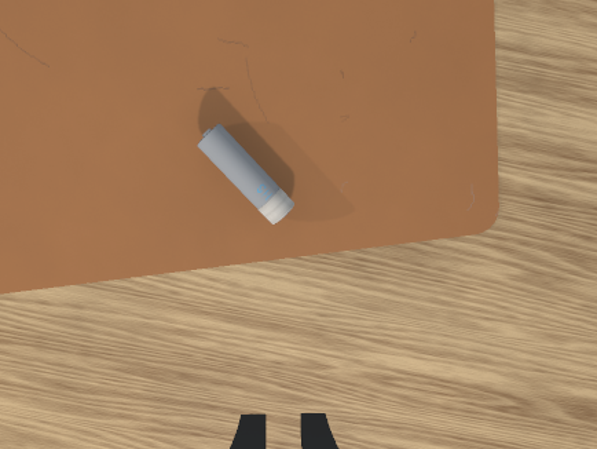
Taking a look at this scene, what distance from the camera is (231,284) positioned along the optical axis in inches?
10.94

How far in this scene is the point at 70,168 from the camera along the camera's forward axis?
0.262 m

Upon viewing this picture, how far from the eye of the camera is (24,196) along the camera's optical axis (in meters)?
0.264

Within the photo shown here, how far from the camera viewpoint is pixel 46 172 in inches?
10.31

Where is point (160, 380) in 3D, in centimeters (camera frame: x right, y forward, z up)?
(-7.3, 28.8, -8.2)

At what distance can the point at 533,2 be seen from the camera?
0.253 meters

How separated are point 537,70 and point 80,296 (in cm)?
24.0

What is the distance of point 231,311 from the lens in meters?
0.281

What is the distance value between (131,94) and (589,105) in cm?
20.7

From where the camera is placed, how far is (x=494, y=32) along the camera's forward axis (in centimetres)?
25.5

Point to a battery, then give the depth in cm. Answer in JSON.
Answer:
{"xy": [245, 174], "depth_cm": 25.1}

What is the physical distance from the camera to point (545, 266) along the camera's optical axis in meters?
0.281

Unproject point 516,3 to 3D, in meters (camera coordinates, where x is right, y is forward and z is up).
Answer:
(0.094, 0.253, 0.095)
